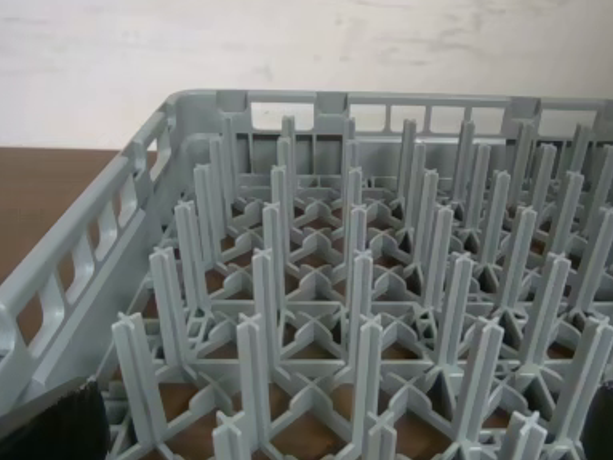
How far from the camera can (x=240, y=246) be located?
42.9 centimetres

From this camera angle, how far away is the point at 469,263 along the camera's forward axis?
28.2 centimetres

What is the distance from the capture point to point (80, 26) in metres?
0.573

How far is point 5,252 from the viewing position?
455mm

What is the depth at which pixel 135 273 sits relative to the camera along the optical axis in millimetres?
377

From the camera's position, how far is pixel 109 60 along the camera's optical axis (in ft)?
1.934

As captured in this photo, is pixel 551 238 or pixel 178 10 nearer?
pixel 551 238

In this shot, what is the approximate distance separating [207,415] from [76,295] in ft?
0.328

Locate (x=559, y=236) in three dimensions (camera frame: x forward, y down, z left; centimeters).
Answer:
(40.3, 0.5, -20.4)

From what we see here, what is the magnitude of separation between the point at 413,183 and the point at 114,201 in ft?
0.791

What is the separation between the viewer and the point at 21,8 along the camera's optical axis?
1.863 ft

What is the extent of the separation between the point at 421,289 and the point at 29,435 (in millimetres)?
340

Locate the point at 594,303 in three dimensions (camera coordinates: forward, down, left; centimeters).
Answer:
(36.0, 5.3, -20.8)

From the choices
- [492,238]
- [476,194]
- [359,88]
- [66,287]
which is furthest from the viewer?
[359,88]

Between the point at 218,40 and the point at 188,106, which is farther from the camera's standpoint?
the point at 218,40

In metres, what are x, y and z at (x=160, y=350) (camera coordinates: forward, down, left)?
(0.333, 0.075, 0.090)

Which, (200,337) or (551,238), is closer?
(200,337)

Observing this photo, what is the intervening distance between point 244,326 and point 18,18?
515mm

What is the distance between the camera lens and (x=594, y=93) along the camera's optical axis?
1.861ft

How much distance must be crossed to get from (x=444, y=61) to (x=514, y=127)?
12.0 centimetres

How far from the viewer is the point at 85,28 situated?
57.4cm

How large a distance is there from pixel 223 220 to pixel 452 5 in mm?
334

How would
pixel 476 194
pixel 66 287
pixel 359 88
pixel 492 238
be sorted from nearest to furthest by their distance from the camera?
pixel 66 287, pixel 492 238, pixel 476 194, pixel 359 88
